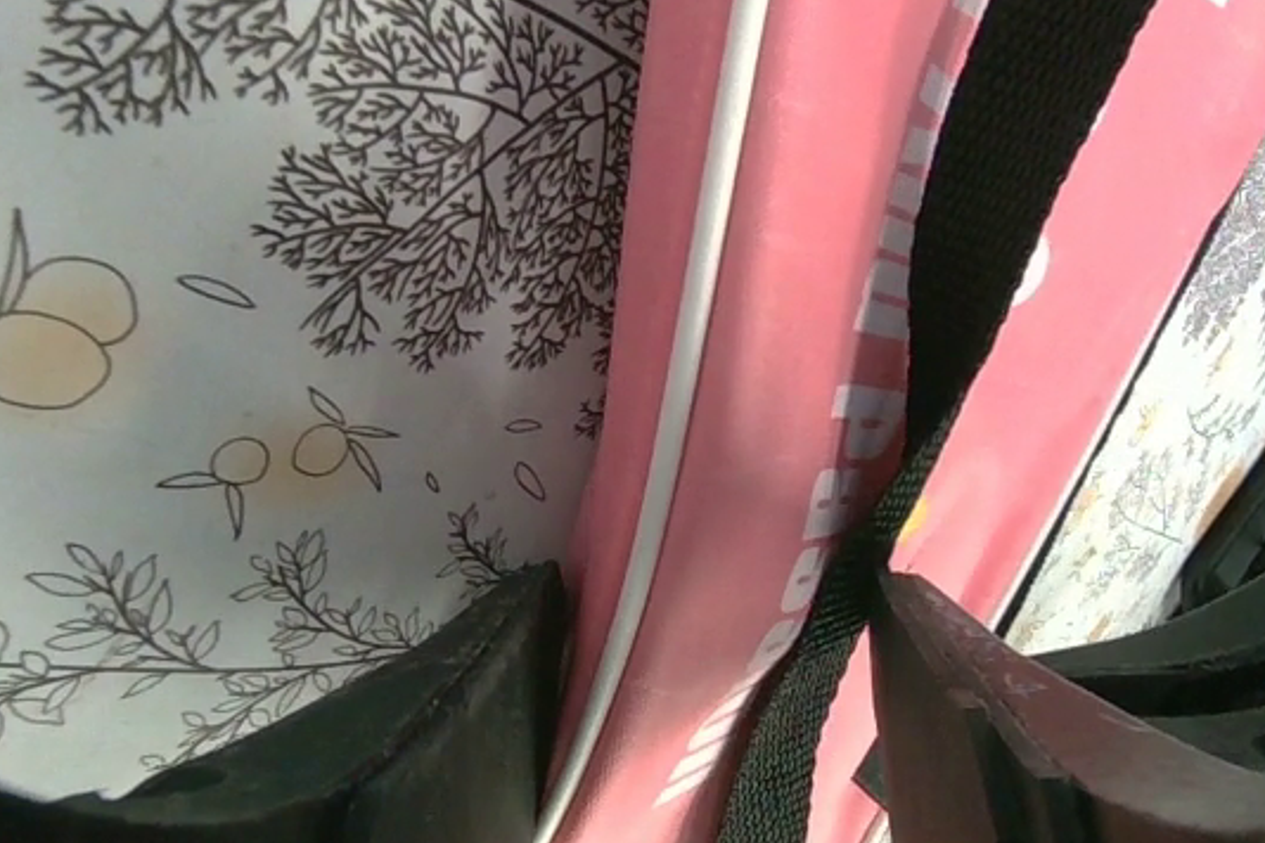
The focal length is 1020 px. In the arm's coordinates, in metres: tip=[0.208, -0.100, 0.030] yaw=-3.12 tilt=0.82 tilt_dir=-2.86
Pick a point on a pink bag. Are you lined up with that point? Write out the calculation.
Pink bag: at (754, 410)
Spot straight below the gripper: (726, 591)
Error right in the image ≈ -0.001 m
Error up in the image ≈ 0.036 m
Image right, in the arm's axes = (cos(yaw), sin(yaw)) = (cos(-3.12), sin(-3.12)) = (-1.000, -0.022)
Image up, in the arm's axes = (-sin(yaw), cos(yaw)) = (0.022, -1.000)
Move = error right * image right + error up * image up = -0.001 * (-1.000, -0.022) + 0.036 * (0.022, -1.000) = (0.002, -0.036) m
Goal = tip + move = (0.208, -0.100) + (0.002, -0.036) = (0.210, -0.136) m
Distance to move = sqrt(0.002^2 + (-0.036)^2) = 0.036 m
Lined up (within 0.02 m)? 0.036 >= 0.02, so no
